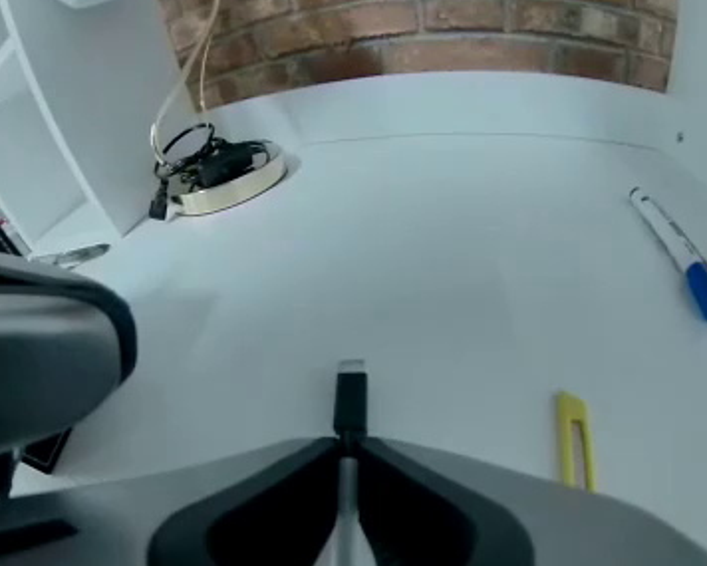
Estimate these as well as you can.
the white desk at (477, 255) depth from viewpoint = 7.2 inches
pixel (529, 223) camera distance = 7.9 inches
distant one of pixel (576, 86), pixel (304, 292) = pixel (576, 86)
